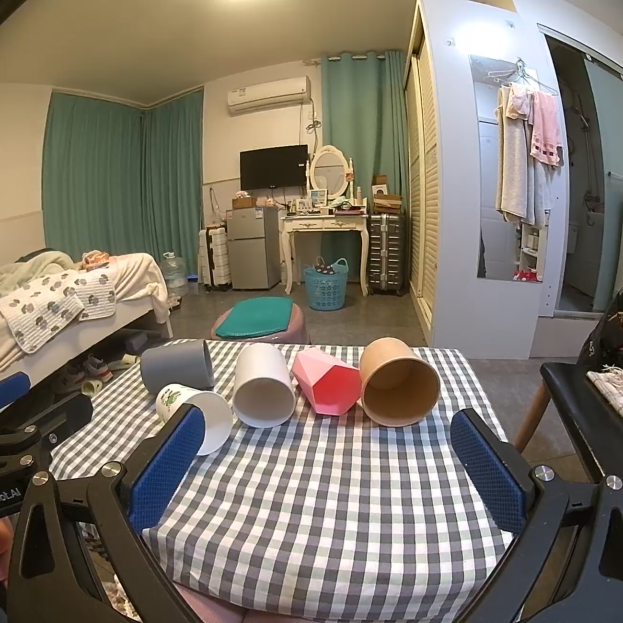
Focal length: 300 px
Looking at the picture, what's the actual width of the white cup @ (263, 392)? Around 6.5 centimeters across.
